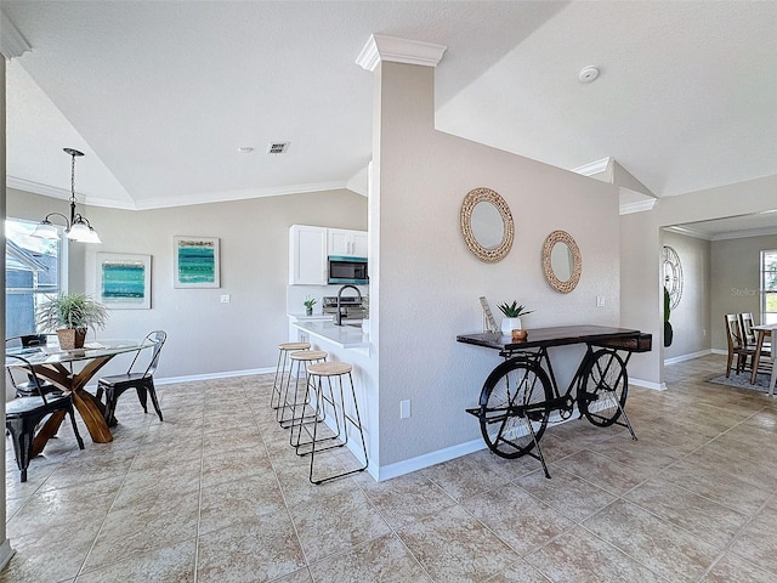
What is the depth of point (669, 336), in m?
5.016
